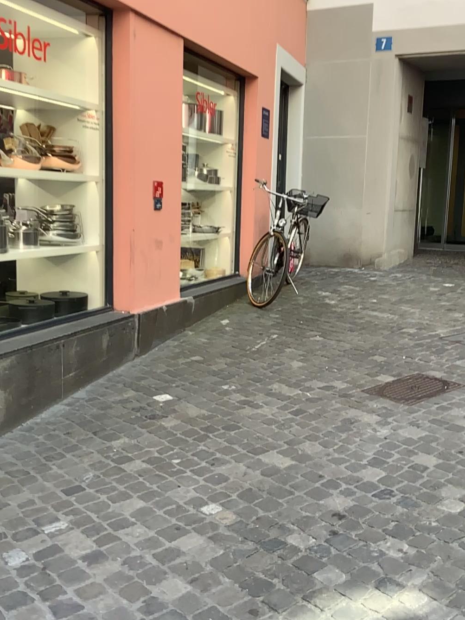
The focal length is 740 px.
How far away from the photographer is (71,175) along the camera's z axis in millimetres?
4803

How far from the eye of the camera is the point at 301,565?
2.44 metres

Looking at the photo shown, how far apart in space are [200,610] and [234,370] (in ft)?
8.16

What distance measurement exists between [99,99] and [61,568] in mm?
3133

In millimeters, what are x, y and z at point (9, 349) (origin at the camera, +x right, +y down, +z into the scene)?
(-1099, 196, 3711)

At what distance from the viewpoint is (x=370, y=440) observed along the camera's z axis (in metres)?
3.46

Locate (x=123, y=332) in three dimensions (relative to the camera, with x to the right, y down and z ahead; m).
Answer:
(-0.70, 0.14, 4.80)

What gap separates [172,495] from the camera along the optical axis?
2979 mm

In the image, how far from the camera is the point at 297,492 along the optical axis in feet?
9.74

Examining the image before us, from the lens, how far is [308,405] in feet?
13.1

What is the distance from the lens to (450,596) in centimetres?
222

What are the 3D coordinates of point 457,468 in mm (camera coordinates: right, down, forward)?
(954, 670, 3102)

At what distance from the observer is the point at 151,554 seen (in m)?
2.54

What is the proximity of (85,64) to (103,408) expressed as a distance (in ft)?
7.32

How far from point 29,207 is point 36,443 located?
5.52 ft

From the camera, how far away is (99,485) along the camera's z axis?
10.1 feet
